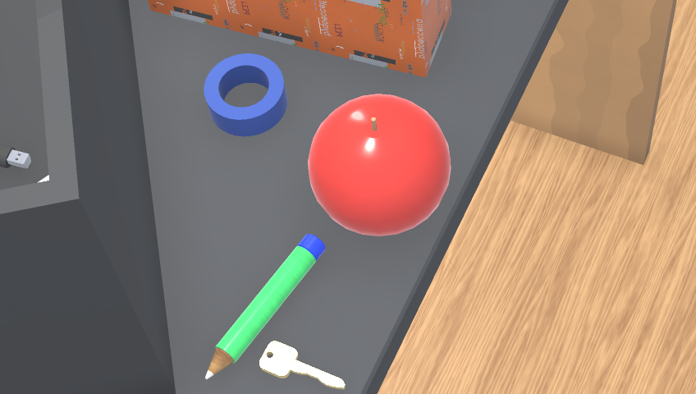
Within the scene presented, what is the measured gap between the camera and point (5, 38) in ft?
3.065

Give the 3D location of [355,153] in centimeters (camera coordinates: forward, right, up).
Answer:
(78.0, 0.4, 2.4)

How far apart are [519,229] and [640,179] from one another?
6.14 inches

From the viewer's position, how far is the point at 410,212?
0.791m

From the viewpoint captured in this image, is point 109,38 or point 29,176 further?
point 29,176

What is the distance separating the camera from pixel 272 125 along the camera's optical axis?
34.74 inches

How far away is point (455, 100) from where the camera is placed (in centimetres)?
88.2

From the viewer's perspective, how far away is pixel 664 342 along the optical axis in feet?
5.036

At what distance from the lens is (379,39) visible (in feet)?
2.867

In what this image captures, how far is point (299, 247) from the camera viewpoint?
0.822m

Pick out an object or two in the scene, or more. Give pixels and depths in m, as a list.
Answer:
- key [290,364]: 0.796 m

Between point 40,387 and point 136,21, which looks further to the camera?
point 136,21

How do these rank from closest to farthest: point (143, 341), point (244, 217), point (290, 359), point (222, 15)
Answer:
point (143, 341), point (290, 359), point (244, 217), point (222, 15)

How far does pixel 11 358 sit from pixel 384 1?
0.302 m

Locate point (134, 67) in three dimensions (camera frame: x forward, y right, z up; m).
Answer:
(0.903, -0.137, 0.083)

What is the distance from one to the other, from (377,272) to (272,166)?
3.92 inches

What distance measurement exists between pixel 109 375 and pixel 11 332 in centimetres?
7.8

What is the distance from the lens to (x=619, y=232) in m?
1.608
